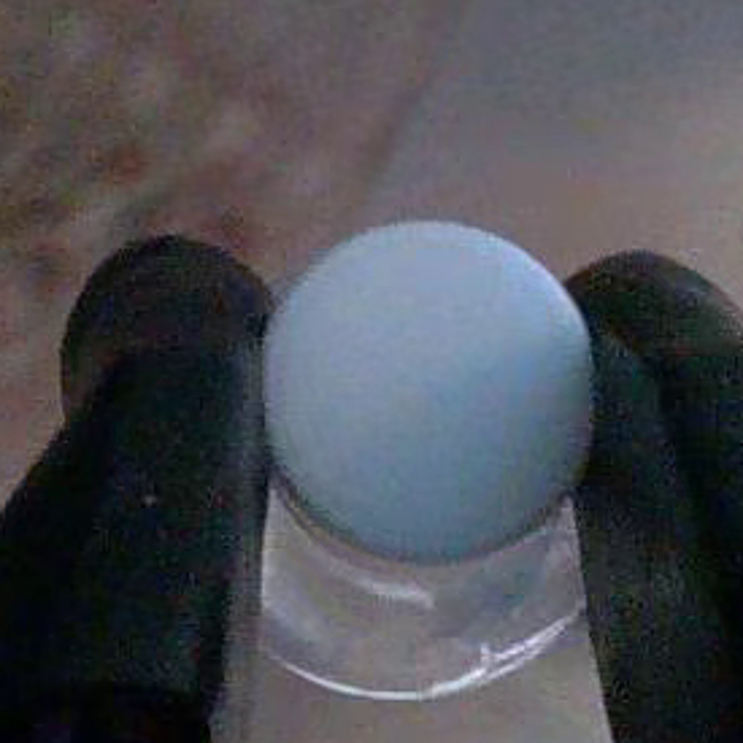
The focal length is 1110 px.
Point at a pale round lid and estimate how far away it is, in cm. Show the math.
Pixel: (428, 355)
Opposite edges: (428, 222), (428, 560)
Span in the image = 560 - 222 = 338 px
True span ≈ 2.7 cm
Depth = focal length × true span / span in the image = 1110 × 2.7 / 338 = 8.9 cm
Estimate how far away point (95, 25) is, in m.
0.670
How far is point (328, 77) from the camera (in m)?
0.668
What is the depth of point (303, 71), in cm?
66.8
